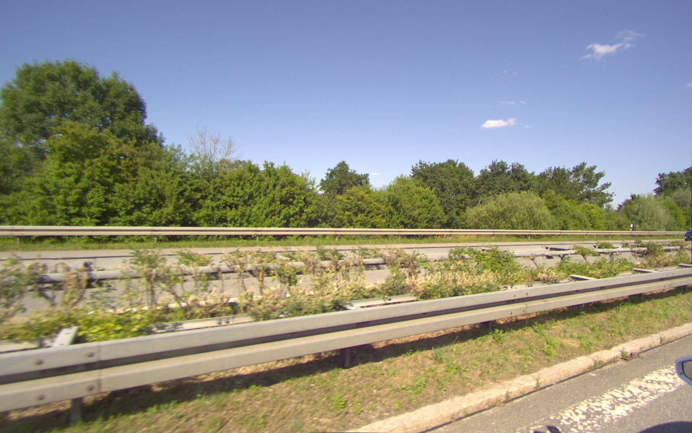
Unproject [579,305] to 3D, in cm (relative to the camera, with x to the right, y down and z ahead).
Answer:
(331, 119, 510)

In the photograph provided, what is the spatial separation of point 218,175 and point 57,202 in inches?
281

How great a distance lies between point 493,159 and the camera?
5406 centimetres

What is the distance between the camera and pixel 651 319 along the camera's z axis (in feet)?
16.5

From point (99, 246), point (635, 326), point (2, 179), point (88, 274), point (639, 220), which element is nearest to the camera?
point (88, 274)

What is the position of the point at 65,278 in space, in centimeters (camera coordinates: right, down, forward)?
(-229, 46, 287)

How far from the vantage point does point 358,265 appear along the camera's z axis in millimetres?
4304

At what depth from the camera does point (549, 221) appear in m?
32.5

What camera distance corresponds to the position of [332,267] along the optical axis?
13.7 ft

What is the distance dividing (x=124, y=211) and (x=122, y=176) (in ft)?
5.59

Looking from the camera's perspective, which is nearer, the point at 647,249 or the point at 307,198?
the point at 647,249

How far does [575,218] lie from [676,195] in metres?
34.6

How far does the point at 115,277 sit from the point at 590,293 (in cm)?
555

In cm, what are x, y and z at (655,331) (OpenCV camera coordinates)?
(412, 145, 476)

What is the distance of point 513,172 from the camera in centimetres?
5179

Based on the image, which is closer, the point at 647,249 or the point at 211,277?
the point at 211,277

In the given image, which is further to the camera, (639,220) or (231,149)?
(639,220)

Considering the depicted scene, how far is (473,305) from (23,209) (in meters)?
17.0

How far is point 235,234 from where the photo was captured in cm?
1845

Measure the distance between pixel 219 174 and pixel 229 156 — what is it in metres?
13.5

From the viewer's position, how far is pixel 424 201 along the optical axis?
2448 cm

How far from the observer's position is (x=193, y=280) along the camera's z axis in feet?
11.7

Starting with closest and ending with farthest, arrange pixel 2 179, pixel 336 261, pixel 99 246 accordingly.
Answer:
1. pixel 336 261
2. pixel 99 246
3. pixel 2 179
